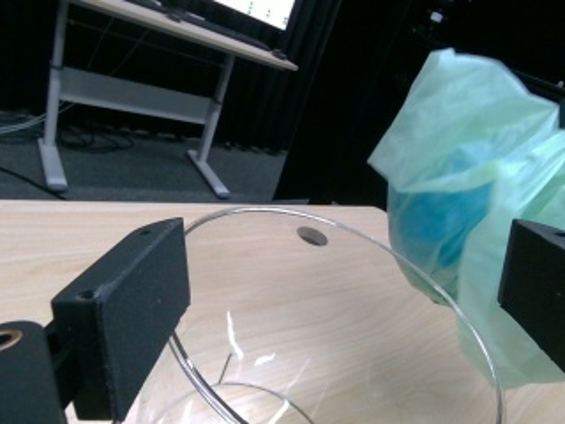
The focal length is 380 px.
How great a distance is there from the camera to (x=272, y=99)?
2.654 metres

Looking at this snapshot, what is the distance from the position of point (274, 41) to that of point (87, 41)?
1049mm

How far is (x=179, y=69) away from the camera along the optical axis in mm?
2205

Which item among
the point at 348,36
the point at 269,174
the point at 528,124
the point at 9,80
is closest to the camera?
the point at 528,124

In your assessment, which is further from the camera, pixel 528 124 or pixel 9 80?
pixel 9 80

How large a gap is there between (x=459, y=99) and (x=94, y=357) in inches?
10.83

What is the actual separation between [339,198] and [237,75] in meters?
1.135

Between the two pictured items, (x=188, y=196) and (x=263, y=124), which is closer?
(x=188, y=196)

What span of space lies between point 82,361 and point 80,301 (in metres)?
0.012

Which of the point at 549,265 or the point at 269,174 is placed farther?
the point at 269,174

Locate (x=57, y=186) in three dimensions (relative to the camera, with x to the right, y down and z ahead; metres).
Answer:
(-0.905, -0.103, 1.609)

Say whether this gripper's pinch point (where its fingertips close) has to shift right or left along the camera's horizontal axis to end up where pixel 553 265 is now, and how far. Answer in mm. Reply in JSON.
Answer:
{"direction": "right", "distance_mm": 44}

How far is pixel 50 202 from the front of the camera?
437mm

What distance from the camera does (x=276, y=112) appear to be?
272.3cm

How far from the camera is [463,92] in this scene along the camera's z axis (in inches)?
10.45

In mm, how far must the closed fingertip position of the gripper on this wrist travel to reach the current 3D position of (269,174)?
2464

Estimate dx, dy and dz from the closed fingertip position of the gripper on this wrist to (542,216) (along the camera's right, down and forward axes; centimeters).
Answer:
(13.4, -0.5, 9.9)

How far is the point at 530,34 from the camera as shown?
1264mm

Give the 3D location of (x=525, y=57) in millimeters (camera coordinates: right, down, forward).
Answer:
(851, -543, 1275)

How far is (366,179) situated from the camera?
69.07 inches

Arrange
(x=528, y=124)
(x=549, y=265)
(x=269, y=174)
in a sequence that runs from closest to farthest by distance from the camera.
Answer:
(x=549, y=265) < (x=528, y=124) < (x=269, y=174)

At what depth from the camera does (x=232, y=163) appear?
249.5 cm

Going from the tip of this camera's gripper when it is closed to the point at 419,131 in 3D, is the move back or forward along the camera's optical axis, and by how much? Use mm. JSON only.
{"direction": "forward", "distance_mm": 164}

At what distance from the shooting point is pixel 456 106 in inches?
10.44

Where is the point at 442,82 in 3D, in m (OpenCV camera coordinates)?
(0.118, -0.096, 0.273)

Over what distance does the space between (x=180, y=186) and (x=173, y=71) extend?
679mm

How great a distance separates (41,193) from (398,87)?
5.008 ft
